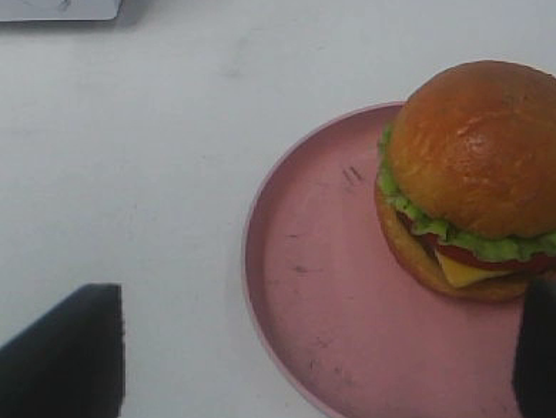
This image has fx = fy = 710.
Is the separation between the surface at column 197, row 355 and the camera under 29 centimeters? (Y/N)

N

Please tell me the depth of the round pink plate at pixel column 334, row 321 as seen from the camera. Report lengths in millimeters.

The depth is 381 millimeters.

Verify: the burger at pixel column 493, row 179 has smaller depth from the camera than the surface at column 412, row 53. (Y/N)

Y

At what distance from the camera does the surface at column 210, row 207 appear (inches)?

17.1 inches, roughly.

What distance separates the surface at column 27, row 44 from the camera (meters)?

Around 0.526 meters.

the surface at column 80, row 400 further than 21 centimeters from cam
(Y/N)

N

